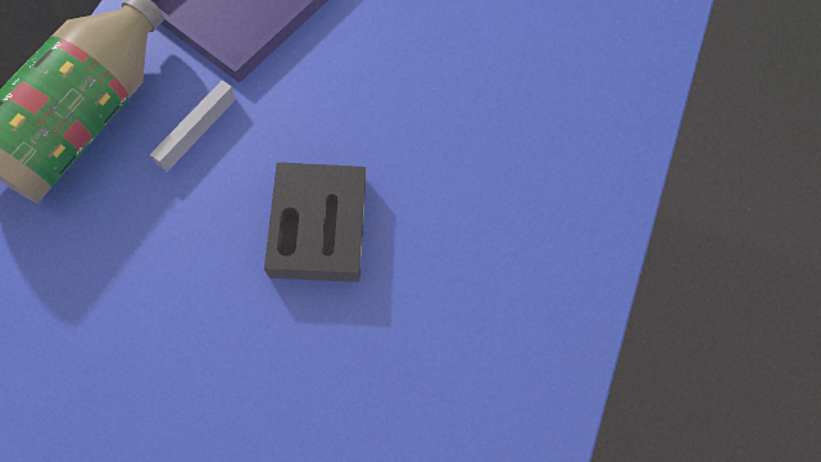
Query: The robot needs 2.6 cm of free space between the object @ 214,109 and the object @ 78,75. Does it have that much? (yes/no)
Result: Yes.
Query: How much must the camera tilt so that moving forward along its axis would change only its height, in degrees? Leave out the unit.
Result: 20
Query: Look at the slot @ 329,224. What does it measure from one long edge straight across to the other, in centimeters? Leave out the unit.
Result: 0.9
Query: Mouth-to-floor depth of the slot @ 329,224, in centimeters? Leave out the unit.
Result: 0.9
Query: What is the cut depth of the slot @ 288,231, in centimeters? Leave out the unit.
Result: 1.5
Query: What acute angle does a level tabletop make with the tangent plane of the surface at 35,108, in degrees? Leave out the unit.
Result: 23
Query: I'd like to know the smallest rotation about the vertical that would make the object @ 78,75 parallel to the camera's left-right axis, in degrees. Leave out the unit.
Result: 60
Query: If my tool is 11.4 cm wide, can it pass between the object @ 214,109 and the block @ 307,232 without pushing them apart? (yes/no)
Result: No.
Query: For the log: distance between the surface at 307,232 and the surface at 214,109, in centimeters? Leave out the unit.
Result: 13.6
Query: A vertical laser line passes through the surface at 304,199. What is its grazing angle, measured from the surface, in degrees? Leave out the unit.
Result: 90
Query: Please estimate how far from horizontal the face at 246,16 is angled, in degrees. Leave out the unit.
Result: 0
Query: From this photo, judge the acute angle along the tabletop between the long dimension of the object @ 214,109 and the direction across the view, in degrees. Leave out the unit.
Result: 55
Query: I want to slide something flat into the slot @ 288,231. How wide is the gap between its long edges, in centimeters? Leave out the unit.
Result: 1.4
